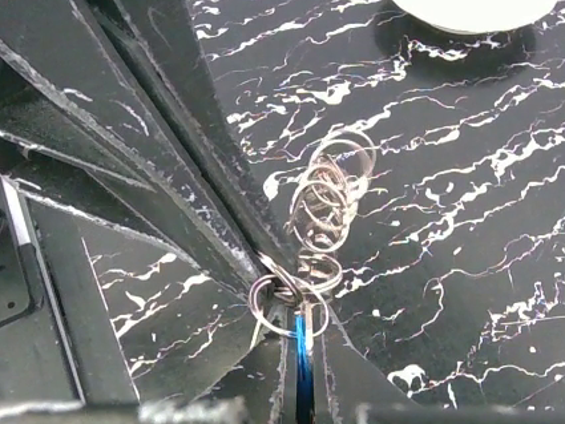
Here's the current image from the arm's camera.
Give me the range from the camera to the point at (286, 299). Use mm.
129mm
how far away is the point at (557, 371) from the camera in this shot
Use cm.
38cm
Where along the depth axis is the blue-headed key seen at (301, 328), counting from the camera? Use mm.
114mm
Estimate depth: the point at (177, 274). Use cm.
45cm
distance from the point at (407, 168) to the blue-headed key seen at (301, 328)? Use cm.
41cm
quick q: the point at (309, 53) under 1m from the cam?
Yes
